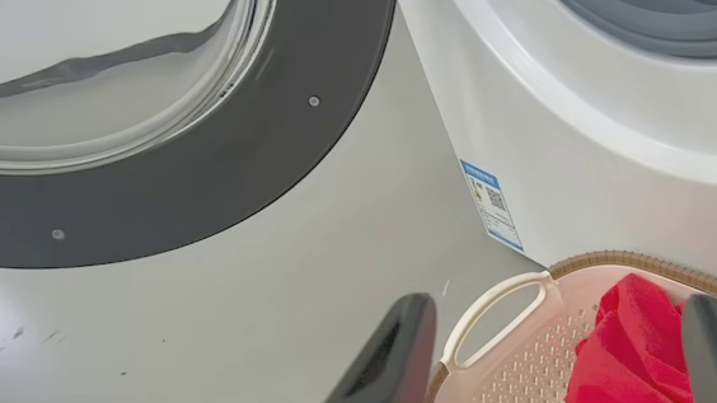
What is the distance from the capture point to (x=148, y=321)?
3.060ft

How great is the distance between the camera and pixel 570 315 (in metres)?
0.485

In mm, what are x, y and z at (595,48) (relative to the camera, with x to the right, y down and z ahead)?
(163, -109, 416)

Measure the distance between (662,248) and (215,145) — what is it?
1.130ft

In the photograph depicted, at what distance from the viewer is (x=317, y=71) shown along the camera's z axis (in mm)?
497

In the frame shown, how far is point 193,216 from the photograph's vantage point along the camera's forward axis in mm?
529

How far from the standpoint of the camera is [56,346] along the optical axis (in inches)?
38.72

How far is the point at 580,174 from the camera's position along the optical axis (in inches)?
19.10

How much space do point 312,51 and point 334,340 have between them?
0.363m

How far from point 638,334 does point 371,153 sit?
71.8 centimetres

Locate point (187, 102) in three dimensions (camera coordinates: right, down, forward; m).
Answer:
(-0.111, -0.067, 0.472)

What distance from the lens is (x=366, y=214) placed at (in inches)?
36.20

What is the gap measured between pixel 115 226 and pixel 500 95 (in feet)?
1.017

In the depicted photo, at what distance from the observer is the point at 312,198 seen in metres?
1.013

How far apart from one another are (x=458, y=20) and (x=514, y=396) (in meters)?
0.307

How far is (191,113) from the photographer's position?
1.584 ft

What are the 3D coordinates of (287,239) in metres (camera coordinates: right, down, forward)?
(-0.095, 0.055, 0.949)

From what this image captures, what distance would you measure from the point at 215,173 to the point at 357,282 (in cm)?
32.8
